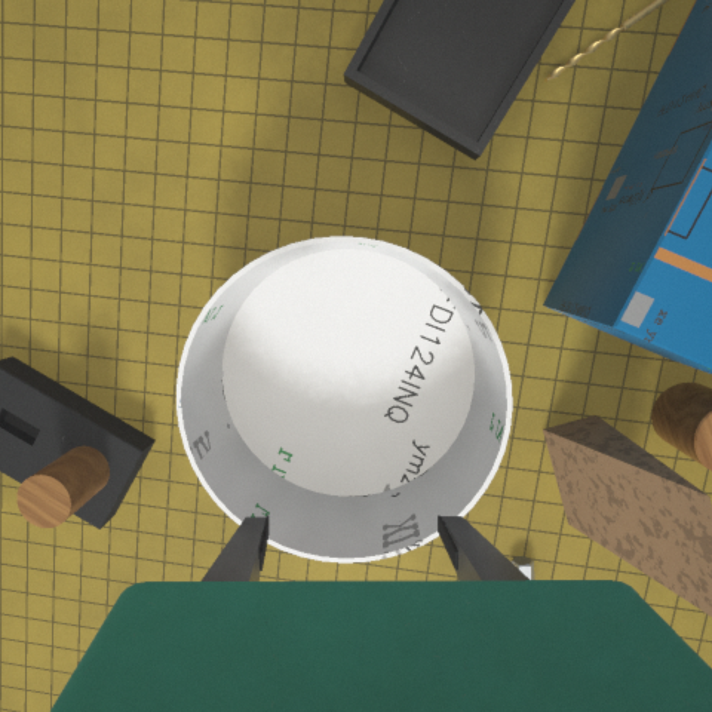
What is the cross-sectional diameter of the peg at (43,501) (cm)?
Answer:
2
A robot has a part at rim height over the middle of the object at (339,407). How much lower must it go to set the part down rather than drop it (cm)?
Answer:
5
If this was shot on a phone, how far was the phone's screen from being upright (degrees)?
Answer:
80
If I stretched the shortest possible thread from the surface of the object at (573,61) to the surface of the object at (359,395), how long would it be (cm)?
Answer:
8
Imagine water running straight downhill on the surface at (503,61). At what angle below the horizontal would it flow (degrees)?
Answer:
0
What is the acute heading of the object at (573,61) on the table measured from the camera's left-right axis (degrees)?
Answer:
33
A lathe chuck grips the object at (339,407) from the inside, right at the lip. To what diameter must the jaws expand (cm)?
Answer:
11
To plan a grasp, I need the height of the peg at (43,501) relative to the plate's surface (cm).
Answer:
3
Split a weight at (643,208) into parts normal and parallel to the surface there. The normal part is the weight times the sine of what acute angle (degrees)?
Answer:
0
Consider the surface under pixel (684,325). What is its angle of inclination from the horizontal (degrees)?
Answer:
0
